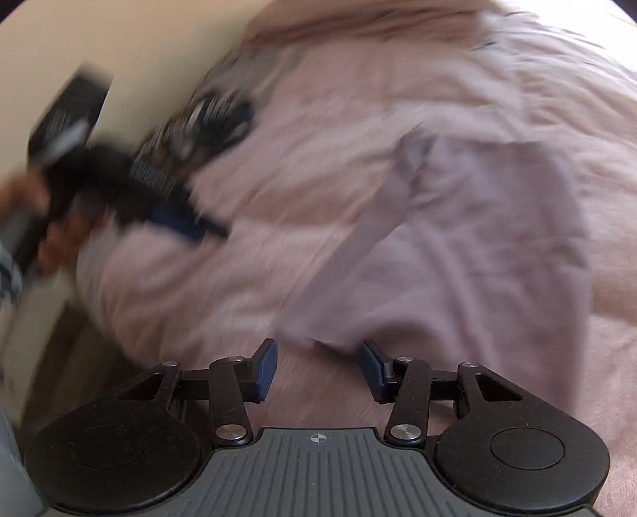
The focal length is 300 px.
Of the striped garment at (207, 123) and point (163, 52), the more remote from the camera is point (163, 52).
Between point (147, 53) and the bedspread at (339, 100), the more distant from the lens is point (147, 53).
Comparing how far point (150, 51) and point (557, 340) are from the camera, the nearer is point (557, 340).
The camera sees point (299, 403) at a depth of 17.0 centimetres.
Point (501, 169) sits 22.3 centimetres from the camera.
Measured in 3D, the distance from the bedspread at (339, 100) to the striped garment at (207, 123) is 21.2 centimetres.
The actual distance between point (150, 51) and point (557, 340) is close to 105.8 centimetres.
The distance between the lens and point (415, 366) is 9.2 centimetres.
